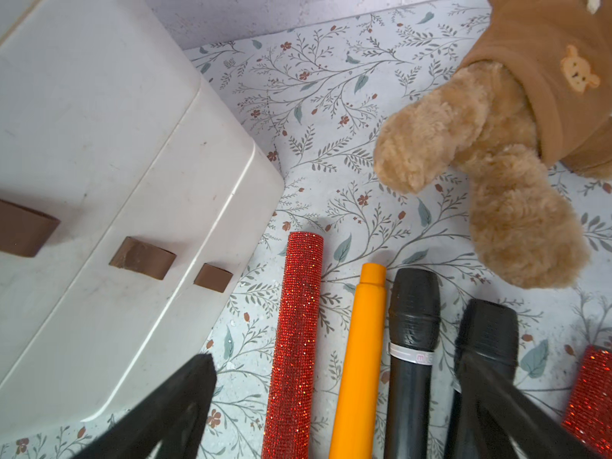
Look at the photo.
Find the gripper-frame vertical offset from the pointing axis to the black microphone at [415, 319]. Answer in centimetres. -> down 7.2cm
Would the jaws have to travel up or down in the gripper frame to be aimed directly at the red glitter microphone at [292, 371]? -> down
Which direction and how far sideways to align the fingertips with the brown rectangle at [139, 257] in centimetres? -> left 14.4cm
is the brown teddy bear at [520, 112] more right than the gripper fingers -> yes
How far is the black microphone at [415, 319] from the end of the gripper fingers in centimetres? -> 13.5cm
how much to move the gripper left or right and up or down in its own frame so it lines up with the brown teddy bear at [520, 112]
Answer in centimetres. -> right 15.2cm, up 7.1cm
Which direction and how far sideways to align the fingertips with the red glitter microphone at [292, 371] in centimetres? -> left 4.0cm
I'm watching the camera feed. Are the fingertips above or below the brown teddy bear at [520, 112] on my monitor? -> below
